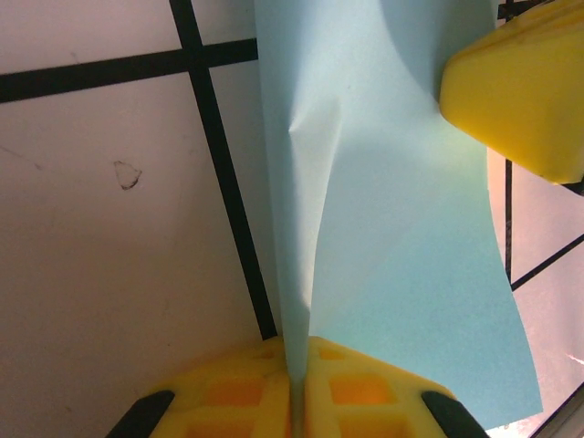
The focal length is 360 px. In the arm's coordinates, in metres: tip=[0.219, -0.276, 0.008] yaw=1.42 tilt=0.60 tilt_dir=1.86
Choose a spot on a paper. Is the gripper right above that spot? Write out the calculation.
Paper: at (390, 268)
Spot straight below the gripper: (295, 352)
Error right in the picture ≈ 0.031 m
Error up in the picture ≈ 0.017 m
Picture right, in the arm's axes = (cos(yaw), sin(yaw)) = (cos(1.42), sin(1.42)) = (0.150, 0.989)
Picture up, in the arm's axes = (-sin(yaw), cos(yaw)) = (-0.989, 0.150)
Move = error right * picture right + error up * picture up = 0.031 * (0.150, 0.989) + 0.017 * (-0.989, 0.150) = (-0.012, 0.033) m
Target = tip + move = (0.219, -0.276) + (-0.012, 0.033) = (0.207, -0.243) m
Length of the move = sqrt((-0.012)^2 + 0.033^2) = 0.035 m
Lined up (within 0.02 m)? 0.035 >= 0.02, so no
